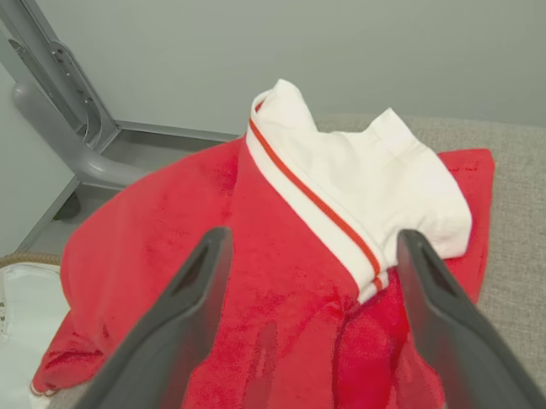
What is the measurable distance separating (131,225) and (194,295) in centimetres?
12.8

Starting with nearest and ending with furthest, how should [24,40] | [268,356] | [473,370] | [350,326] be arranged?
[473,370] → [268,356] → [350,326] → [24,40]

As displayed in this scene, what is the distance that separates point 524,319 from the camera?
15.7 cm

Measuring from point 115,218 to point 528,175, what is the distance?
21.5cm

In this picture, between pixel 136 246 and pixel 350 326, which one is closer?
pixel 350 326

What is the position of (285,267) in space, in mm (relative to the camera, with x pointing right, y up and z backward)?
(5, -24, -154)

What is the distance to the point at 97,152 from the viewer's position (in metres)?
0.736

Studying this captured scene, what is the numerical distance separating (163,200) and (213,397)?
0.101 m

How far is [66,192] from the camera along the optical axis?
677 mm

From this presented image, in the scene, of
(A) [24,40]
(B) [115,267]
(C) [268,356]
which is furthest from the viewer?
(A) [24,40]

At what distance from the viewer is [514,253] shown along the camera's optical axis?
17.7 cm

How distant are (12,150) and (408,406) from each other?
2.040ft

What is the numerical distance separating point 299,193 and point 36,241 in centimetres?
60.6

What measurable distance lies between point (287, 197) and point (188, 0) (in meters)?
0.459

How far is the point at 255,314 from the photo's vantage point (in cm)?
14.4

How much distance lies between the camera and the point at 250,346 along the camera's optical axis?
0.449 ft

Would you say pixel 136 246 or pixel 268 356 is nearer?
pixel 268 356

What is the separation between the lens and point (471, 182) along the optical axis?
199mm

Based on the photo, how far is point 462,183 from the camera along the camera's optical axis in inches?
7.86

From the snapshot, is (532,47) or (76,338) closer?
(76,338)

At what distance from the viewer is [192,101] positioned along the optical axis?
677mm

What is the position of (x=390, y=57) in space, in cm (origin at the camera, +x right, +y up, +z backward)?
(14.4, 18.0, -49.5)

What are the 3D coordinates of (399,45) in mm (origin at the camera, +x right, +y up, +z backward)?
(151, 189, -479)
